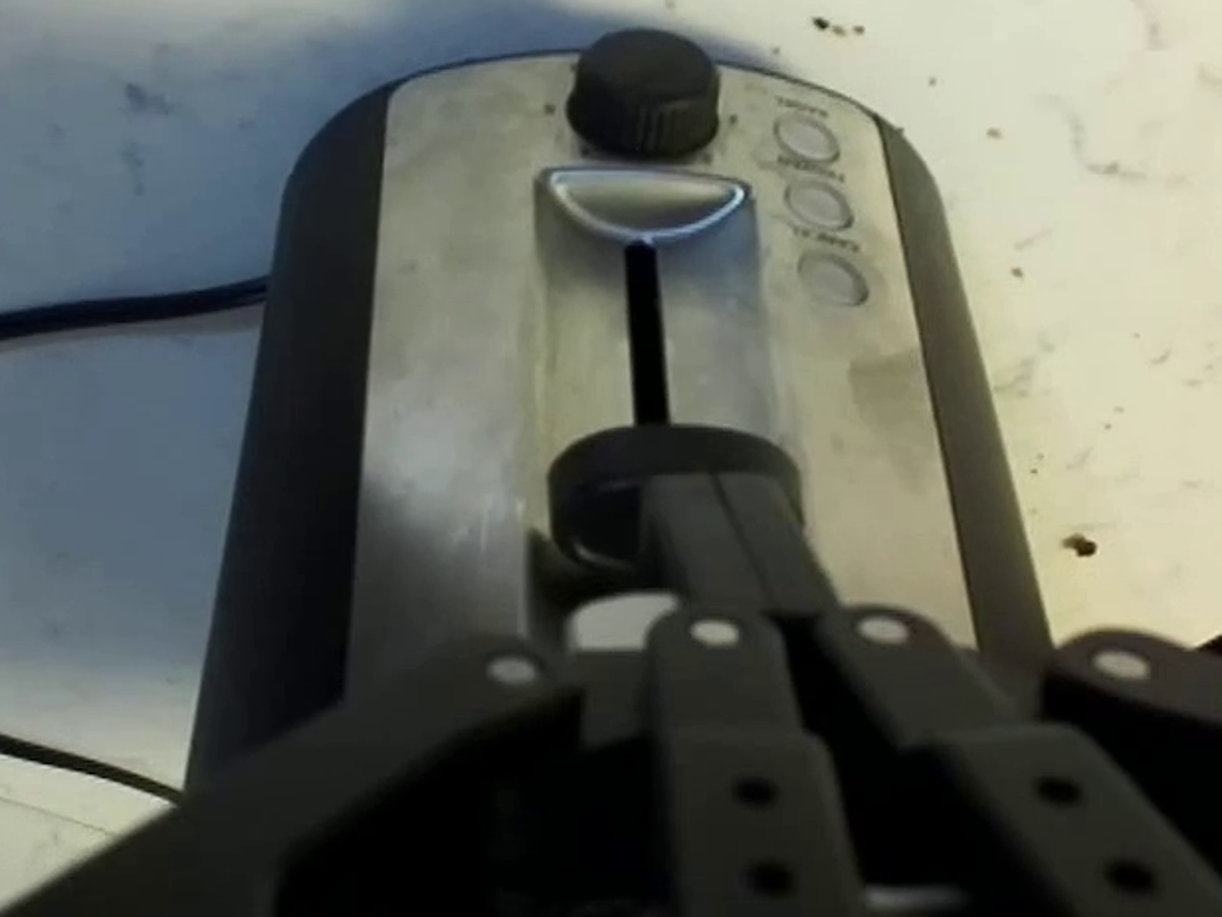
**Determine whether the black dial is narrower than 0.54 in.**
no

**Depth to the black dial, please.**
10.5 in

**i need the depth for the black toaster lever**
8.0 in

